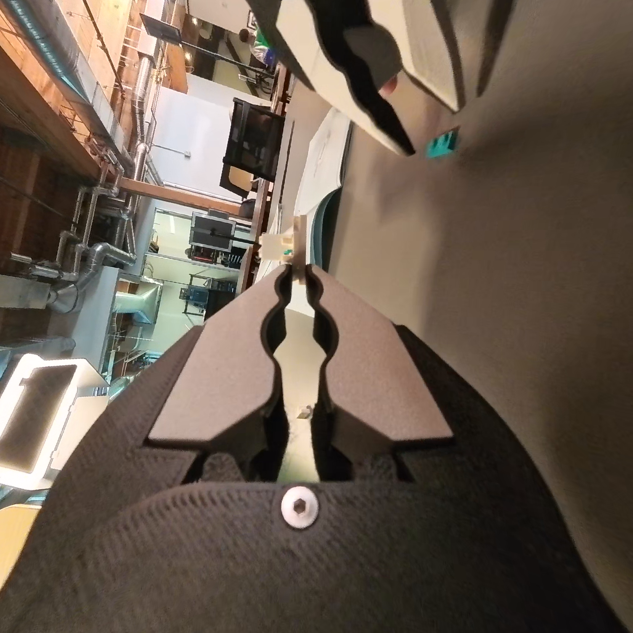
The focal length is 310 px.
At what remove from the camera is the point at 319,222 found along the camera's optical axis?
0.273 metres

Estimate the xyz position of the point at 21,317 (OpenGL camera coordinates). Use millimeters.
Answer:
(-3749, 17, -3731)

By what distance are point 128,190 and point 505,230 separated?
18.930 ft

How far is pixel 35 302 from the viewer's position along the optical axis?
3.374m

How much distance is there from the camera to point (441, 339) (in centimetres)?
13.2

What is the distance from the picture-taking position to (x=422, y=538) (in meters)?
0.050

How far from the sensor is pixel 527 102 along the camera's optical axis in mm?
107

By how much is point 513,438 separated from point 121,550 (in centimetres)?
7.4

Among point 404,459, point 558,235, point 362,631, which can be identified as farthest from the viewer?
point 558,235

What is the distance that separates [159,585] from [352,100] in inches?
7.22

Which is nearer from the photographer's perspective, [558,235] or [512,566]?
[512,566]

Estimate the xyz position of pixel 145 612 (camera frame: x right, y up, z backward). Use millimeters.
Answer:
(-22, -38, -42)

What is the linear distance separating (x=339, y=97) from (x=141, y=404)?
0.166 meters

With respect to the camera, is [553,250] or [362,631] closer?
[362,631]

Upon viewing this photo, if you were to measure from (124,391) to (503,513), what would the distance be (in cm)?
8.2

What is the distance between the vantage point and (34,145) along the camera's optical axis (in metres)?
3.285

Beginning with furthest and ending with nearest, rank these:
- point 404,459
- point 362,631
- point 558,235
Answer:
1. point 558,235
2. point 404,459
3. point 362,631

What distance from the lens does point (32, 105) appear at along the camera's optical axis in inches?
106.36

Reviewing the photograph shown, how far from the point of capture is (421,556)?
48mm

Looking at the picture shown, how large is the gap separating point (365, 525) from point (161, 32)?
12.563 ft

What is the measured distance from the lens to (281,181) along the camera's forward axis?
0.684 m

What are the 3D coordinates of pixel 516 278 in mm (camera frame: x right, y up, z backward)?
(65, 13, -103)

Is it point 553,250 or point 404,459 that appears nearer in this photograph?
point 404,459
